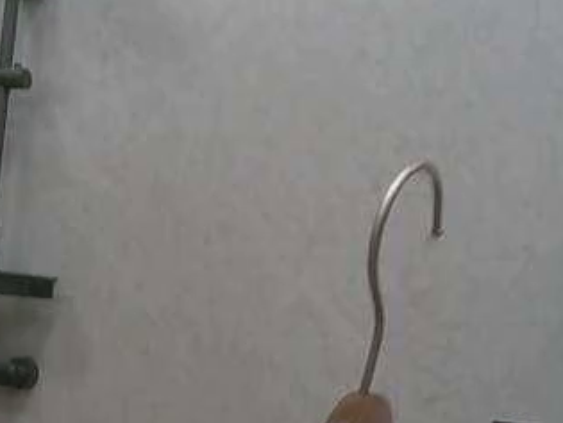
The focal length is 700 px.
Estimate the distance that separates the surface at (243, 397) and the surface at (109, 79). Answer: ~0.62 metres
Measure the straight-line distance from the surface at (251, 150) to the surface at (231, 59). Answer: ~0.17 metres
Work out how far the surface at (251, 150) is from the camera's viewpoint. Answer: ~1.22 metres
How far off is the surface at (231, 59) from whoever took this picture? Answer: ~1.26 metres
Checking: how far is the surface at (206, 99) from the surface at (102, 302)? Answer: ~0.41 metres
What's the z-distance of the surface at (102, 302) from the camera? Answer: ~1.25 metres
